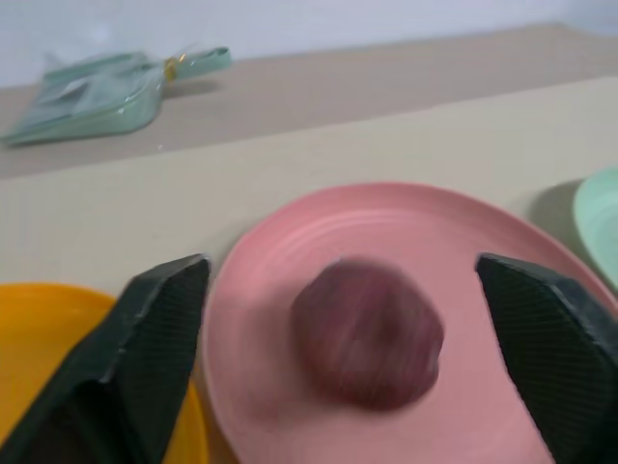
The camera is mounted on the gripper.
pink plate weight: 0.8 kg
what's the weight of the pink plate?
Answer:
0.8 kg
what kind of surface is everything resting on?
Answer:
a light beige, table-like surface
What distance separates the maroon fruit at (367,333) from the camera? In cm, please.
Answer:
14.5
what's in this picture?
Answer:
a dark reddish-purple round object sits on a pink plate between two black gripper fingers, with other colorful dishes around it.
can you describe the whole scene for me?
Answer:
a gripper's two black fingers reach over a pink plate holding a dark maroon, roundish object that looks like a fruit. there's an orange dish on the left and part of a pale green one on the right. a green dustpan-like item lies further back on the light surface.
